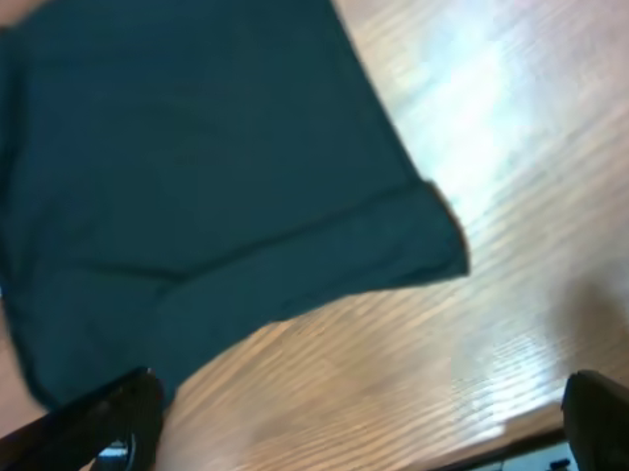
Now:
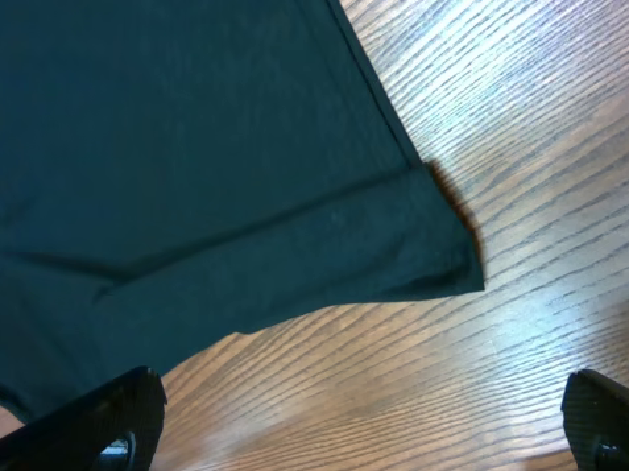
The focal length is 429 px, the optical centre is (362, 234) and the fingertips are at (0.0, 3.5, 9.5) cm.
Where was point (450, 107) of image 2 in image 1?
[444, 144]
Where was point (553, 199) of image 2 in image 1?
[513, 209]
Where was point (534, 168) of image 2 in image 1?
[500, 186]
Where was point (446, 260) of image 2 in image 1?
[440, 252]
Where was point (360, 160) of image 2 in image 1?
[377, 181]
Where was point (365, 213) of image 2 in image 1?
[380, 219]
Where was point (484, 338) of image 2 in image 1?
[470, 317]
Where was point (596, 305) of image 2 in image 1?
[548, 286]
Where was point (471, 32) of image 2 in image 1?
[461, 92]
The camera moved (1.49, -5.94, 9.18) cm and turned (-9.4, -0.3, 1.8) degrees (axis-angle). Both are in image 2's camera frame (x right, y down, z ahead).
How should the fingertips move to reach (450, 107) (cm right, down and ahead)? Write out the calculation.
Match in image 1: (444, 144)
Lens distortion: small
With the camera's turn undone = (444, 144) rotated by (9.4, 0.3, -1.8) degrees = (446, 64)
Parallax in y = 64 - 107 = -43 px
Pixels from centre = 64 - 234 = -170 px
Depth = (focal length * move down - pixels from centre * move ahead) / parallax = (429 * (-5.94) - (-170) * 9.18) / (-43) = (-2548.26 - (-1560.6)) / (-43) = -987.66 / (-43) = 23.0 cm
Right of the camera = (x - centre x) * depth / focal length = (450 - 362) * 23.0 / 429 = 4.7 cm
Down from the camera = (y - centre y) * depth / focal length = (107 - 234) * 23.0 / 429 = -6.8 cm
Offset = (right, down, depth) - fingertips = (4.7, -6.8, 23.0) - (0.0, 3.5, 9.5) = (4.7, -10.3, 13.5) cm
Between the fingers? no
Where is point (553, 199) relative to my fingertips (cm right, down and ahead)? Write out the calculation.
Match in image 1: (513, 209)
Lens distortion: small
With the camera's turn undone = (513, 209) rotated by (9.4, 0.3, -1.8) degrees = (517, 132)
Parallax in y = 132 - 199 = -67 px
Pixels from centre = 132 - 234 = -102 px
Depth = (focal length * move down - pixels from centre * move ahead) / parallax = (429 * (-5.94) - (-102) * 9.18) / (-67) = (-2548.26 - (-936.36)) / (-67) = -1611.9 / (-67) = 24.1 cm
Right of the camera = (x - centre x) * depth / focal length = (553 - 362) * 24.1 / 429 = 10.7 cm
Down from the camera = (y - centre y) * depth / focal length = (199 - 234) * 24.1 / 429 = -2.0 cm
Offset = (right, down, depth) - fingertips = (10.7, -2.0, 24.1) - (0.0, 3.5, 9.5) = (10.7, -5.5, 14.6) cm
Between the fingers? no
